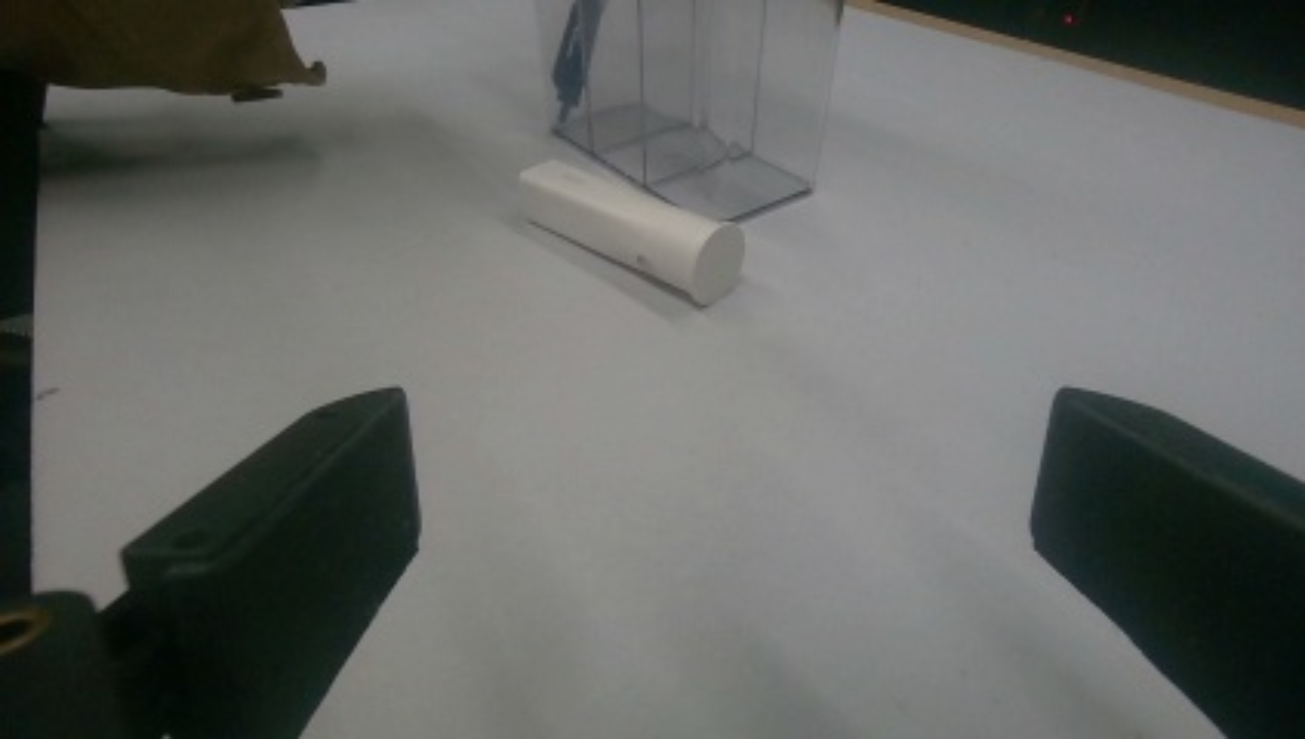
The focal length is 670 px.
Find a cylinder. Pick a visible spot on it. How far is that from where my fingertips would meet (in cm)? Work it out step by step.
Where the fingertips would meet: pixel (703, 420), depth ≈ 11.2 cm
Cylinder: pixel (629, 232), depth ≈ 21.3 cm
Ahead = object depth - fingertip depth = 21.3 - 11.2 = 10.1 cm
Right of the fingertips ≈ -1.6 cm
Down from the fingertips ≈ -5.3 cm
Total distance = √(ahead² + right² + down²) = √(10.1² + (-1.6)² + (-5.3)²) = 11.5 cm
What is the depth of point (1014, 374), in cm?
18.8
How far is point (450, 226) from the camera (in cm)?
25.3
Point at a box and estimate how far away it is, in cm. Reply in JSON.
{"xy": [700, 93], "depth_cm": 22.8}
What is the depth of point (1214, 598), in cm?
6.8
